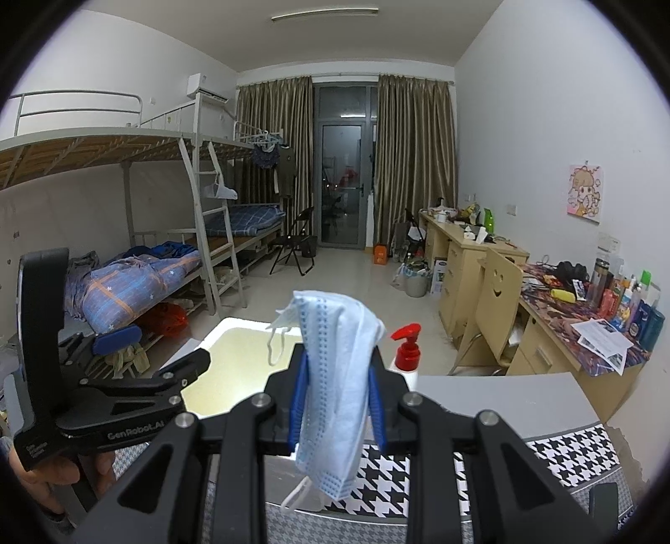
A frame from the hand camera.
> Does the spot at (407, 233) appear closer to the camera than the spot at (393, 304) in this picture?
No.
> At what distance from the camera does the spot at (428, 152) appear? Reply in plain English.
About 3.10 m from the camera.
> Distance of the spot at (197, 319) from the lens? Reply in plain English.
Maybe 1.98 m.
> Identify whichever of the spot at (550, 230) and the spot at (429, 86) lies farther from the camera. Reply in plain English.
The spot at (429, 86) sits farther back.
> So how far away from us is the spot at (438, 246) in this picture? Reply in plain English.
The camera is 2.39 m from the spot at (438, 246).
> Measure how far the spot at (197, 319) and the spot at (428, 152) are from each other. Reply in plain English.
About 3.48 m.
